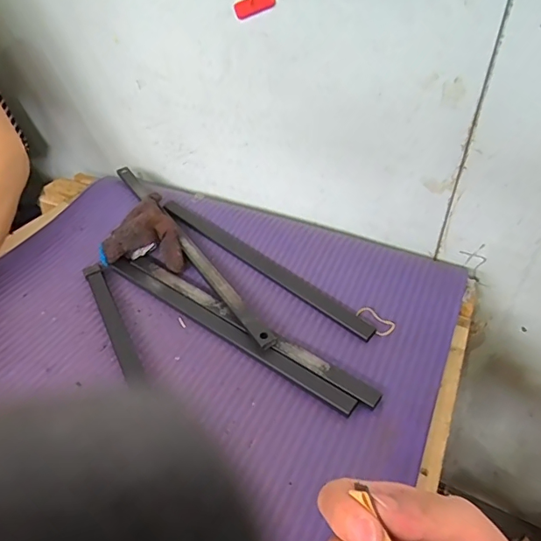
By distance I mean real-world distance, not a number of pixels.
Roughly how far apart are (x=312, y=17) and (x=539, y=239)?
0.41m

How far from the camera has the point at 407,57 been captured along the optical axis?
60.1cm

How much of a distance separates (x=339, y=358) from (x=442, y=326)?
14.8 centimetres

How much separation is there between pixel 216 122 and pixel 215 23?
0.15m

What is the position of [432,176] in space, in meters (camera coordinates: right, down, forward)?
(0.222, -0.128, 0.663)

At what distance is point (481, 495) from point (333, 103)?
80.5cm

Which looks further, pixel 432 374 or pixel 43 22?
pixel 43 22

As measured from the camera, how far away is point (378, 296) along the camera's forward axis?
0.62 m

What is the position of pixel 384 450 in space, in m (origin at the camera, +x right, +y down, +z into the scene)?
(0.113, 0.179, 0.483)

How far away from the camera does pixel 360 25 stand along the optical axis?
0.61 m

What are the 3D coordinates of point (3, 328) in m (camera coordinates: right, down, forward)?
(-0.326, 0.071, 0.593)

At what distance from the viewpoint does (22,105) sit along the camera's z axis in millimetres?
1020

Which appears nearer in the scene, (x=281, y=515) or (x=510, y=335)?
(x=281, y=515)

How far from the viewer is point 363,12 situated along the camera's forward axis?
60.3cm

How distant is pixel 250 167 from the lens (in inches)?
32.34

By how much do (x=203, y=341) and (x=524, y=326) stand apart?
482mm

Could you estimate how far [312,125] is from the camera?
2.336 ft

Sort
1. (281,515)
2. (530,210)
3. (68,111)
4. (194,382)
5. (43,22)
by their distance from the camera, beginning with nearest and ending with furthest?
(281,515) → (194,382) → (530,210) → (43,22) → (68,111)

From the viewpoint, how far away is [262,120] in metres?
0.75

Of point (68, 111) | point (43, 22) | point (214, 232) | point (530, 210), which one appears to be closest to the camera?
point (530, 210)

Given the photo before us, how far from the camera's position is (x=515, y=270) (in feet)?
2.25

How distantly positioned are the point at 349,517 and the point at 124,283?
1.637 feet

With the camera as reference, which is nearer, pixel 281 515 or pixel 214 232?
pixel 281 515
